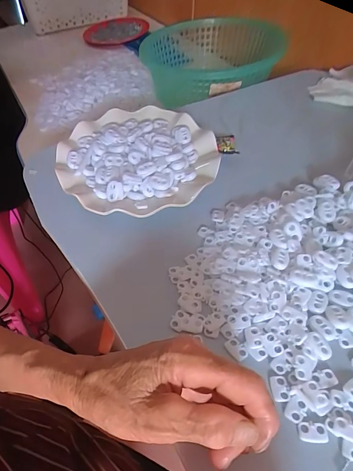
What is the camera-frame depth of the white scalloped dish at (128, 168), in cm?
37.9
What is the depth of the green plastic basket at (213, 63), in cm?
56.9
